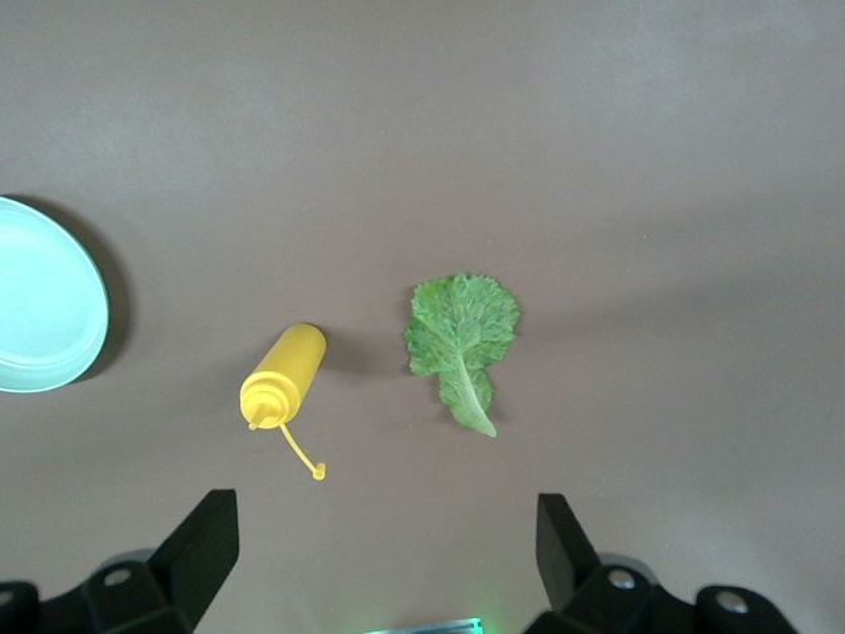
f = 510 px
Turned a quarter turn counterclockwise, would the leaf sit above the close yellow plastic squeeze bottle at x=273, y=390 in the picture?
yes
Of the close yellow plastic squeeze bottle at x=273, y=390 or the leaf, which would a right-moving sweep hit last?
the leaf
